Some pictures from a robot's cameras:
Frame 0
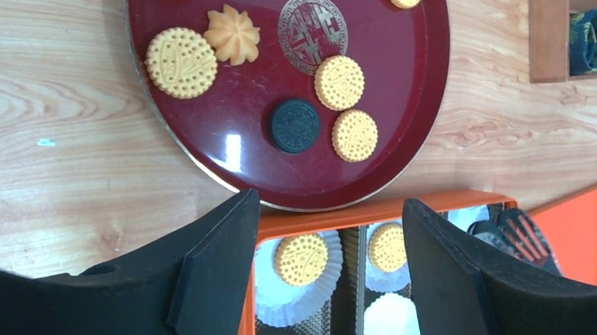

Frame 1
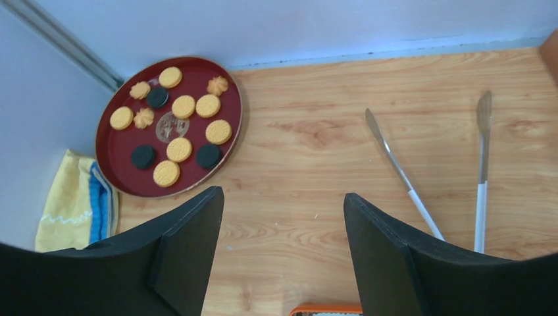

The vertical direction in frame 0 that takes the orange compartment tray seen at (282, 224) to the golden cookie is up.
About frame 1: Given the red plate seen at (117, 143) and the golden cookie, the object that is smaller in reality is the golden cookie.
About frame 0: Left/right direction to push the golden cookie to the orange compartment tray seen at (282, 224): right.
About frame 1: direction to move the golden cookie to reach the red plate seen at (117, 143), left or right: left
